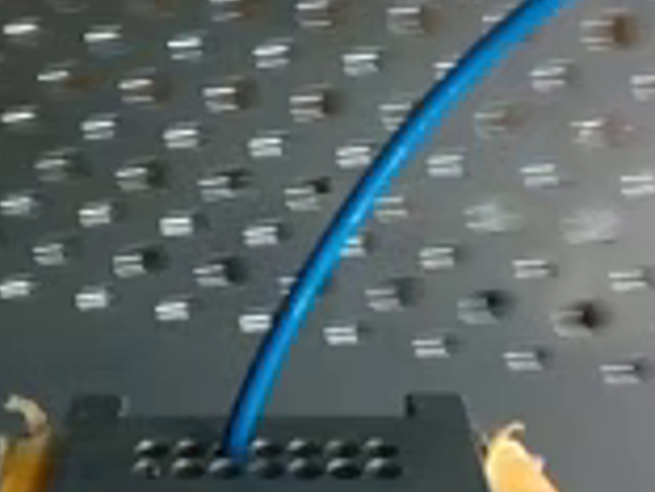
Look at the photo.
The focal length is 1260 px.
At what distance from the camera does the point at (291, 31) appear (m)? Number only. 0.279
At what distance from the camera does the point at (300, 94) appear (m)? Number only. 0.280
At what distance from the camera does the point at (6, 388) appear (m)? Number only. 0.299
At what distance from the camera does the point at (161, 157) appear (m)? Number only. 0.287
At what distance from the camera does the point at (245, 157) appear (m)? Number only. 0.283
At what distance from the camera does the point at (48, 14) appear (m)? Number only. 0.289
